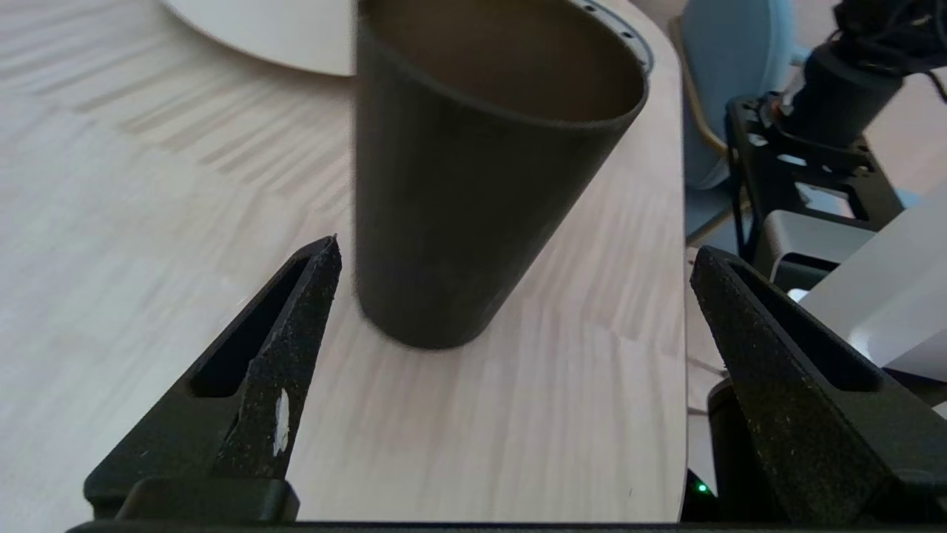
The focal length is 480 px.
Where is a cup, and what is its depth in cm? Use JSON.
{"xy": [474, 178], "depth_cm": 12.4}
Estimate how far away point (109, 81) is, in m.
0.256
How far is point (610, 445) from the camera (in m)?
0.197
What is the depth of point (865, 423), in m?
0.073
